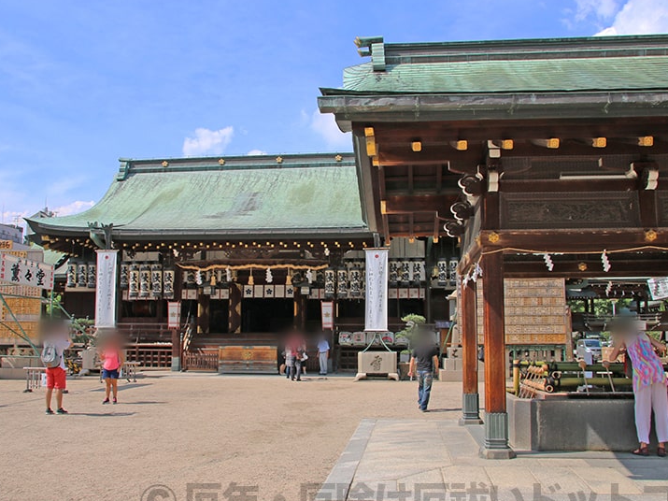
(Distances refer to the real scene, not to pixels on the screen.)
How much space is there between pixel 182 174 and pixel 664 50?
25139 mm

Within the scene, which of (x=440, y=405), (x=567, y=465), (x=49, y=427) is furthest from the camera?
(x=440, y=405)

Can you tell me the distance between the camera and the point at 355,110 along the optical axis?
6400 millimetres

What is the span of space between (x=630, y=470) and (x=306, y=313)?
21.8 meters

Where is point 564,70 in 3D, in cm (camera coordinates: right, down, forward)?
(299, -233, 812)

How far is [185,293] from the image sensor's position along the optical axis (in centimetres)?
2515

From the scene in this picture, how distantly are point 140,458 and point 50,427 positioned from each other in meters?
3.38

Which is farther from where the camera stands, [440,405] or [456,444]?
[440,405]

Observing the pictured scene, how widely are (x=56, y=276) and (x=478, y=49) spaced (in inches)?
965

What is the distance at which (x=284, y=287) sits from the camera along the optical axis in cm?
2507

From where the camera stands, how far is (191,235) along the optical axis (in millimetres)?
23502

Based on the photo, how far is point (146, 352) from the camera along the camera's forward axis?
25.2 m

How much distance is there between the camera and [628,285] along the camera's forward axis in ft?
85.3

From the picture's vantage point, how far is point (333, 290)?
24105mm

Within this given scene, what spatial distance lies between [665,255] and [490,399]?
4.53m

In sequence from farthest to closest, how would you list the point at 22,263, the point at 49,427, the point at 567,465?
the point at 22,263
the point at 49,427
the point at 567,465

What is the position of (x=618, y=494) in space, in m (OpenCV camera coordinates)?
(2.65, 2.28, 5.83)

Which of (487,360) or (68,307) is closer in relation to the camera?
(487,360)

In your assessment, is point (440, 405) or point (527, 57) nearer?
point (527, 57)

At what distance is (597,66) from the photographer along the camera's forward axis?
27.5ft

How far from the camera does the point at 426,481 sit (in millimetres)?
6267

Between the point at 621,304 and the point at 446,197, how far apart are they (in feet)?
79.4

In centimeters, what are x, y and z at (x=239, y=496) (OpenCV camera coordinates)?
(-92, 239, 593)
